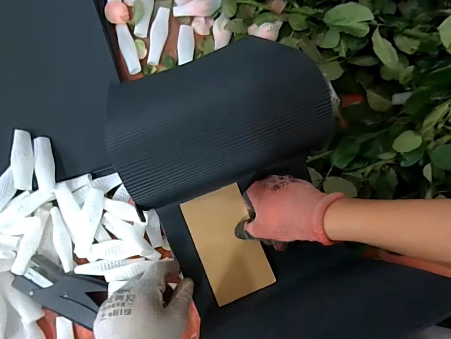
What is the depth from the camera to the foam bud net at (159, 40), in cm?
50.3
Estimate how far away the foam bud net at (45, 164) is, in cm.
43.2
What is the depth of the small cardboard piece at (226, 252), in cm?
40.9
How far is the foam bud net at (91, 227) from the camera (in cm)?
42.9
